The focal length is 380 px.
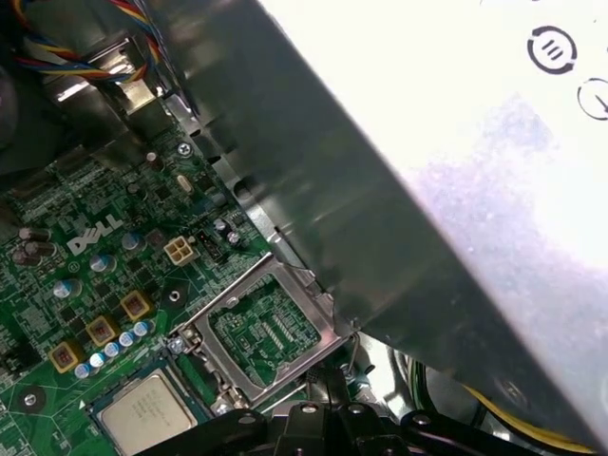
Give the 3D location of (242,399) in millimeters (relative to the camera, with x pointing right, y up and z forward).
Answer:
(-28, -76, 169)

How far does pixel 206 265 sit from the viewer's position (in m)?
0.179

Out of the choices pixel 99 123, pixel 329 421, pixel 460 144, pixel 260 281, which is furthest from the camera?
pixel 260 281

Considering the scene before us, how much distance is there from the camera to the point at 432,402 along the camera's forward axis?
0.592ft

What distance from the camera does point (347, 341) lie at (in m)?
0.183

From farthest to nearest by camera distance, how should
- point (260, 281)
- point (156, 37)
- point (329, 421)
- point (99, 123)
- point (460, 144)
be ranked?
point (260, 281) → point (99, 123) → point (156, 37) → point (329, 421) → point (460, 144)

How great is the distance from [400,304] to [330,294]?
0.103 m

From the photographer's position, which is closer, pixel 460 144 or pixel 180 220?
pixel 460 144

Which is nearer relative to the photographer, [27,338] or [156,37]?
[156,37]

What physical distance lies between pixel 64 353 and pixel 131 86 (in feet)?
0.390

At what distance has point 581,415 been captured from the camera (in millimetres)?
41

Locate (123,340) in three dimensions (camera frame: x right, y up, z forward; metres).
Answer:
(-0.080, -0.047, 0.163)

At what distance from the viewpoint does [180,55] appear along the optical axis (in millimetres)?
119

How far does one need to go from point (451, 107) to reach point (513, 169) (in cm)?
1.0

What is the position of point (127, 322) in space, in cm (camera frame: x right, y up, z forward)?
(-8.1, -4.1, 17.1)

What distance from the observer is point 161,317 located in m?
0.174

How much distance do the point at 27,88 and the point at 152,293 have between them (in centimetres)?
9.9

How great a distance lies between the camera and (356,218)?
6.6 cm

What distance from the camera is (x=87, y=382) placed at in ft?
0.550

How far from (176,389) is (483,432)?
125mm

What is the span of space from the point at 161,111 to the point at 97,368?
0.119 meters

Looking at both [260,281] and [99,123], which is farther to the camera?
[260,281]

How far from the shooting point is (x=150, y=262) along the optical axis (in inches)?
6.98
